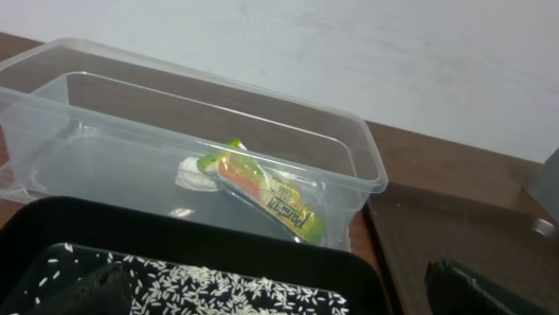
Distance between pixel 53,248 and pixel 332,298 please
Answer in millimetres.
Approximately 224 millimetres.
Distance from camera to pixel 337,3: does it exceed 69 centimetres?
Nope.
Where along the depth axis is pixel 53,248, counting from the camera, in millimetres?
Approximately 255 millimetres.
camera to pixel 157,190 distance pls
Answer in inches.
Approximately 11.0 inches.
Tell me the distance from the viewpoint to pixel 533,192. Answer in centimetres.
Approximately 56.5 centimetres.
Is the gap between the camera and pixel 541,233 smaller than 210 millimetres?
Nope.
